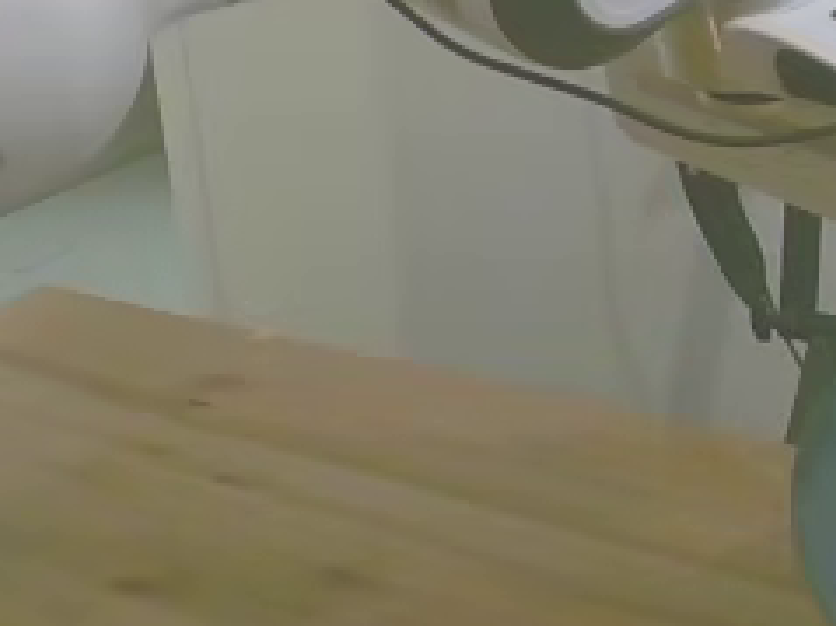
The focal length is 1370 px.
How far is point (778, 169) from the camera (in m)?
0.621
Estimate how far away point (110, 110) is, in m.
0.439
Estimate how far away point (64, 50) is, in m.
0.415
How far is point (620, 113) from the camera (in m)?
0.709
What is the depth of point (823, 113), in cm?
55.8
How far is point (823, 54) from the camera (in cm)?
53.7
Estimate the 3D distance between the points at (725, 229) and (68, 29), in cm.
42.0
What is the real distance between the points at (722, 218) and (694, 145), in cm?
5.3
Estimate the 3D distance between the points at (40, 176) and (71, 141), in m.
0.019
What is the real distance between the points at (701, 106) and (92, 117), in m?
0.339
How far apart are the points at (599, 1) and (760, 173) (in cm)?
18.5
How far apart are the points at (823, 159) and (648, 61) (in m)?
0.101
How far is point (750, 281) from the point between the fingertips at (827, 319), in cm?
4.2
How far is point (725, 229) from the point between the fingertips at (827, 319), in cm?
6.6
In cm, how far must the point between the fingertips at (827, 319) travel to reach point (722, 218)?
7.1
